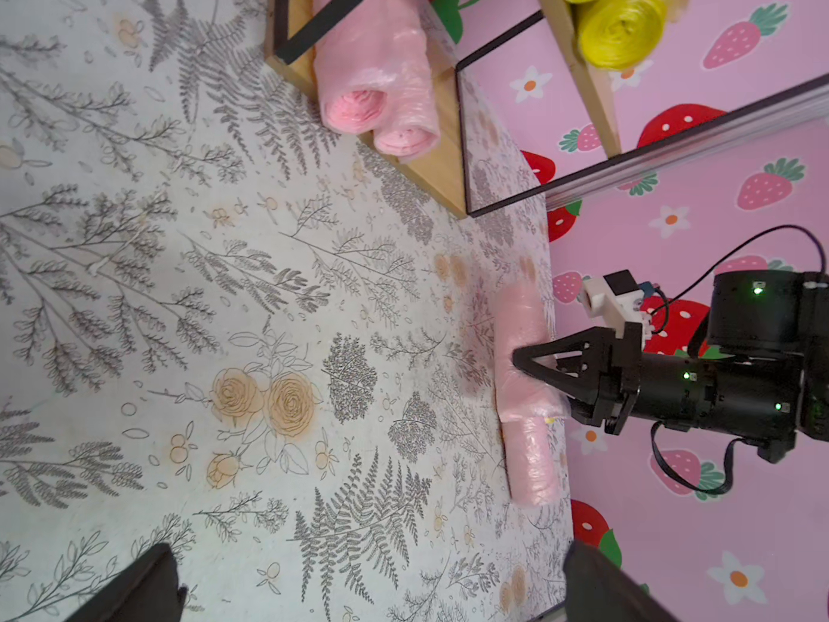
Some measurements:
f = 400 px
If I tell a helper to swap the pink trash-bag roll at (355, 61) with the pale pink roll at (530, 467), in which direction would they carry the pale pink roll at (530, 467) across the image, right or left?
=> left
Suppose the pink trash-bag roll at (355, 61) is pushed on its right side, camera view. Does it slide toward the pale pink roll at (530, 467)?
=> no
If you ran a tape measure from the lens to each object, which of the pale pink roll at (530, 467) or the pink trash-bag roll at (355, 61) would give the larger reading?
=> the pale pink roll
